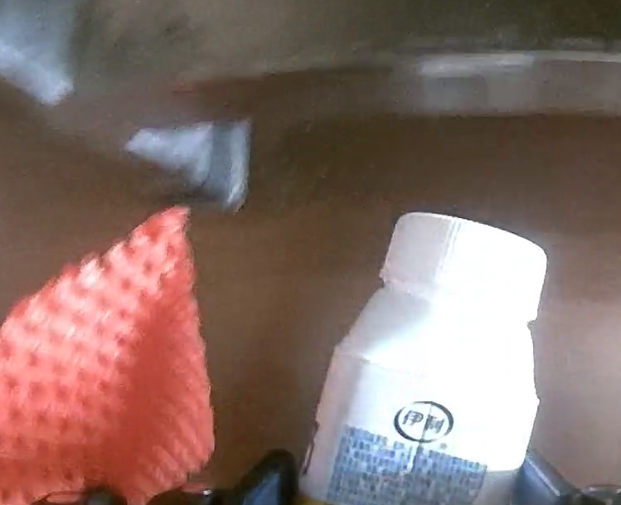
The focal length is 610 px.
the point at (x=277, y=73) distance to camera (cm) ... 13.8
depth difference (the point at (x=165, y=359) farther than the point at (x=543, y=10)) (cm) ... 5.1
depth of the point at (x=402, y=484) (cm) ... 11.0
distant one of the point at (x=448, y=133), the point at (x=127, y=66) ... point at (x=448, y=133)
